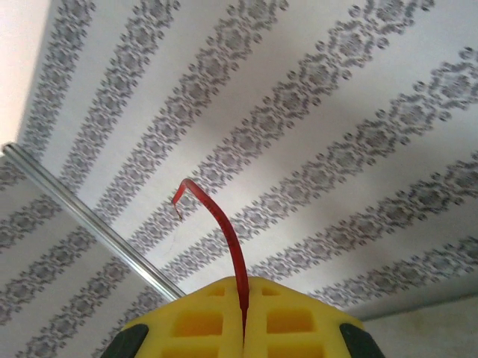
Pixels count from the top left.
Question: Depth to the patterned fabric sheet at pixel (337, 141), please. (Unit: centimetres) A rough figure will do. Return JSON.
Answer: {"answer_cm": 49}

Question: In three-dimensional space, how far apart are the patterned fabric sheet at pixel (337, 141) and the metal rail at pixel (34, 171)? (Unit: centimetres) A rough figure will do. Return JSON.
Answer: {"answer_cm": 83}

